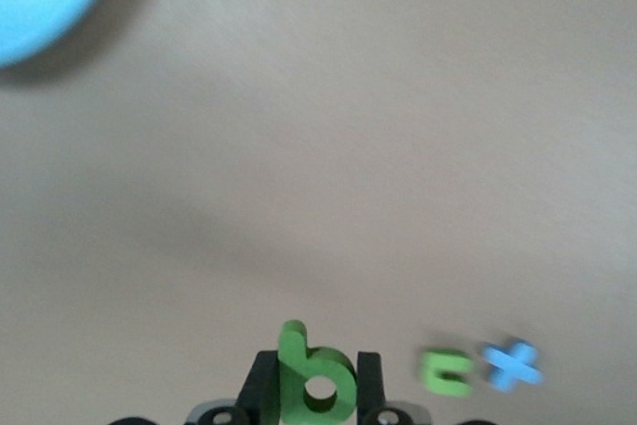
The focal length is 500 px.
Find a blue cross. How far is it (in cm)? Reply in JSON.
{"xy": [513, 365], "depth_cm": 26.5}
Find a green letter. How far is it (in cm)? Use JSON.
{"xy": [302, 362], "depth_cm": 15.1}
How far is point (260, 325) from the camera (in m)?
0.29
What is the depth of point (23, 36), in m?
0.26
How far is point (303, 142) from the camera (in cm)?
27.0
